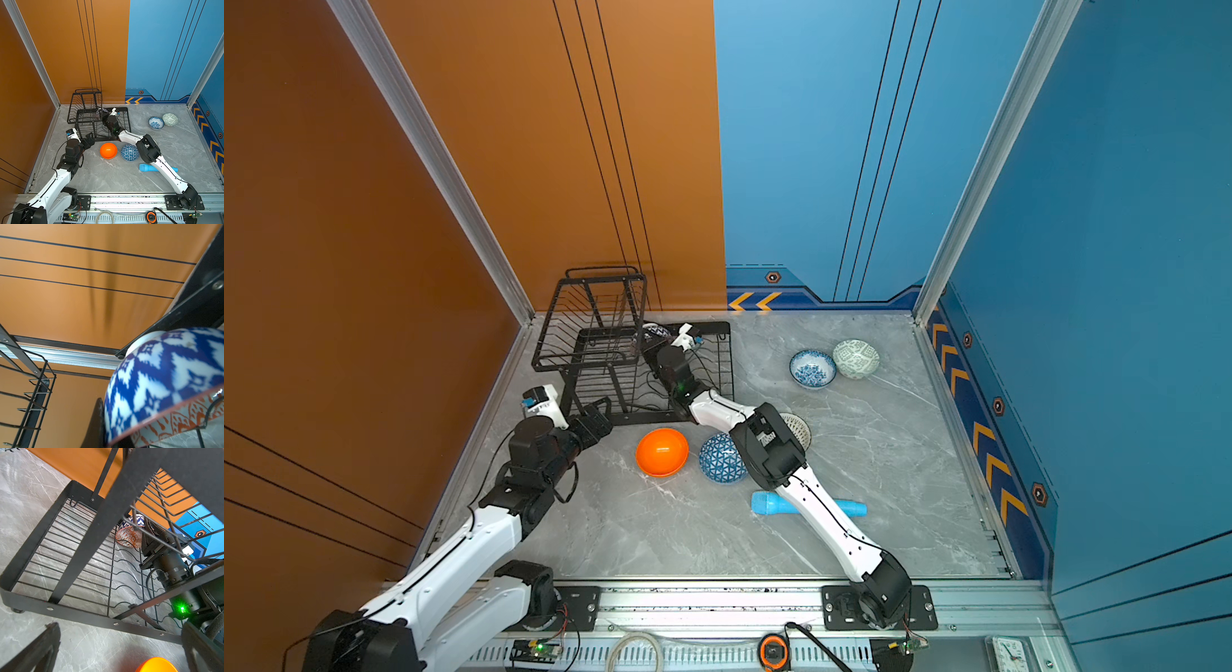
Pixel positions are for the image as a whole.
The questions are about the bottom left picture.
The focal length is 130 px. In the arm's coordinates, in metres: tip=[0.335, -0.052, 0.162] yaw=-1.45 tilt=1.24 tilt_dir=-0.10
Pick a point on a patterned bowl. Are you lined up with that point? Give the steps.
Patterned bowl: at (130, 533)
Going straight down, the gripper lands at: (66, 652)
Offset right in the image ≈ 0.094 m
Offset up in the image ≈ 0.266 m
Image right, in the arm's axes = (cos(yaw), sin(yaw)) = (cos(-1.45), sin(-1.45)) = (0.121, -0.993)
Image up, in the arm's axes = (-sin(yaw), cos(yaw)) = (0.993, 0.121)
Move = offset right * image right + offset up * image up = 0.094 * (0.121, -0.993) + 0.266 * (0.993, 0.121) = (0.276, -0.061) m
New position = tip + move = (0.335, -0.052) + (0.276, -0.061) = (0.611, -0.113) m
Distance to move = sqrt(0.276^2 + (-0.061)^2) = 0.283 m
Lined up (within 0.02 m)? 0.283 >= 0.02, so no
